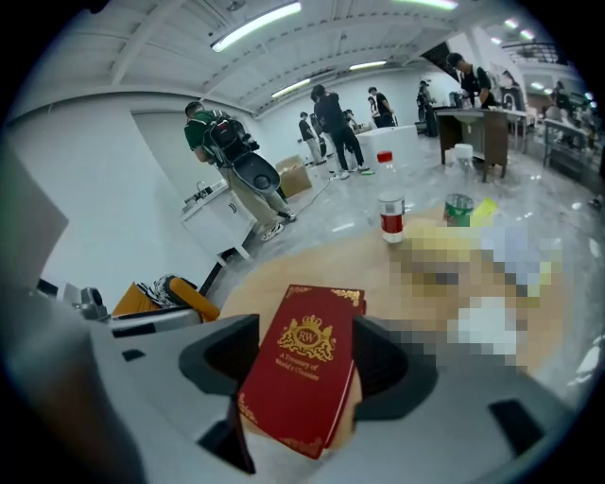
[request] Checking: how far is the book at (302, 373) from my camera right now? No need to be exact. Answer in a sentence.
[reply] The book at (302, 373) lies at roughly 7 inches from the camera.
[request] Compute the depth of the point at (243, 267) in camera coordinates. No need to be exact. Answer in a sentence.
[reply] The camera depth at the point at (243, 267) is 59 inches.
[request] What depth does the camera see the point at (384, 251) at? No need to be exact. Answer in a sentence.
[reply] The z-distance from the camera to the point at (384, 251) is 13 inches.
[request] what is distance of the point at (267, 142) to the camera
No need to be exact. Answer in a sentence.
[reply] The point at (267, 142) lies at roughly 170 inches from the camera.
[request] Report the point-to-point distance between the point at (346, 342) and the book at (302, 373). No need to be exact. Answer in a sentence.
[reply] The Euclidean distance from the point at (346, 342) to the book at (302, 373) measures 3 inches.
